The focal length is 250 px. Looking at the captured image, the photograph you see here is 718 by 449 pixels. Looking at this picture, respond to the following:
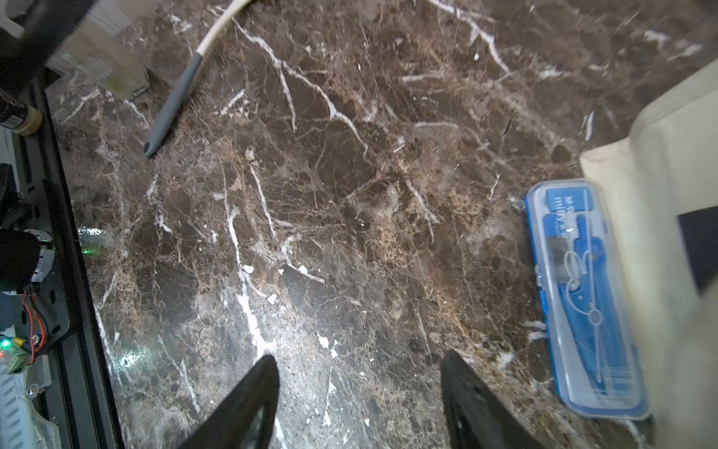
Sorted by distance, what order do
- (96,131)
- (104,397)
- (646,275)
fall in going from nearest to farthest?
(646,275)
(104,397)
(96,131)

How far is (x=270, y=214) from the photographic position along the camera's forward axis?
25.9cm

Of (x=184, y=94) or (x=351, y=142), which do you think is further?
(x=184, y=94)

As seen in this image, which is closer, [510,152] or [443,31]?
[510,152]

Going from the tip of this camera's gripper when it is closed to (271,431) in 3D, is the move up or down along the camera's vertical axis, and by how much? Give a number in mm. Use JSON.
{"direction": "down", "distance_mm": 19}

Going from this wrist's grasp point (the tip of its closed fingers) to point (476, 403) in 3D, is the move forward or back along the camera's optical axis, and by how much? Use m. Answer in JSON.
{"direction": "back", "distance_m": 0.028}

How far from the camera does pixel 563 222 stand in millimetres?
196

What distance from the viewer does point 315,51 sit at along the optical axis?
0.958 feet

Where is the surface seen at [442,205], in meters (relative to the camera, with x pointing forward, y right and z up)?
(0.229, 0.077, 0.015)

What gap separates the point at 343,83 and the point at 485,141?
6.27 inches

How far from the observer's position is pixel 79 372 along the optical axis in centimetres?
26.2

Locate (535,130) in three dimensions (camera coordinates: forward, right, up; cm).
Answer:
(22.8, 16.1, 7.8)

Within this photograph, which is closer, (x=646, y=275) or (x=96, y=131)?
(x=646, y=275)

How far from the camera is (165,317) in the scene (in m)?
0.26

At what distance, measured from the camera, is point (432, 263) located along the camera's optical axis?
0.22m

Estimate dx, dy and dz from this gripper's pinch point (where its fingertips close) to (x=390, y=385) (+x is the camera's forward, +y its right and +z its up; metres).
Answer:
(0.112, 0.026, -0.074)

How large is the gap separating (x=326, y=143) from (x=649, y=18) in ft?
1.05

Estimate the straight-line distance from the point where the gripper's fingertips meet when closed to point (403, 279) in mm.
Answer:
133

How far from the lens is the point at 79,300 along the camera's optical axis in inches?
11.07

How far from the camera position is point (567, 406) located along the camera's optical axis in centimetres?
18.4

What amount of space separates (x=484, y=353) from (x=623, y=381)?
3.34 inches

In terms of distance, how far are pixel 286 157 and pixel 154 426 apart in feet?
0.90

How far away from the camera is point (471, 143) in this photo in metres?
0.24

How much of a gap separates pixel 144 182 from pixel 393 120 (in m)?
0.30

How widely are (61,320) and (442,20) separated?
508mm

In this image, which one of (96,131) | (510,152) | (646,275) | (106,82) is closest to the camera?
(646,275)

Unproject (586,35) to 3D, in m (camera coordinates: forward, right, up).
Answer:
(0.237, 0.218, 0.166)
